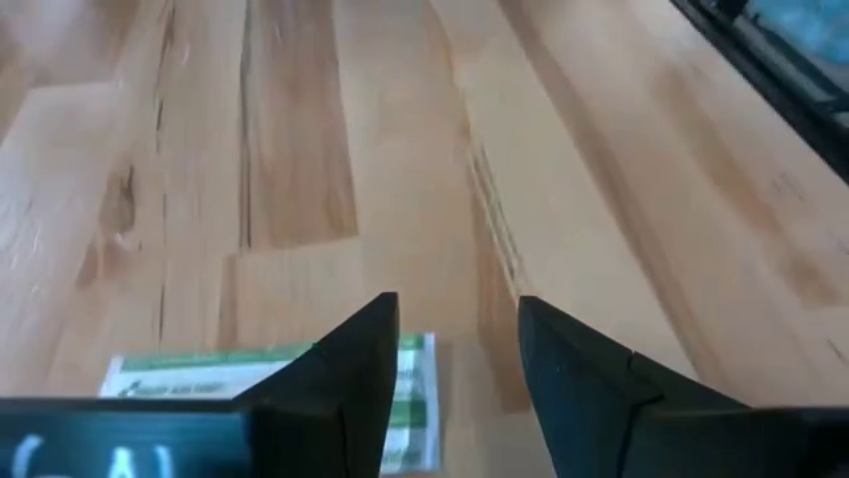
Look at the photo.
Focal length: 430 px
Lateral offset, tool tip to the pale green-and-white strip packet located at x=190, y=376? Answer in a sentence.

The left/right displacement of the pale green-and-white strip packet located at x=190, y=376 relative to the tool tip is 6.9 cm left.

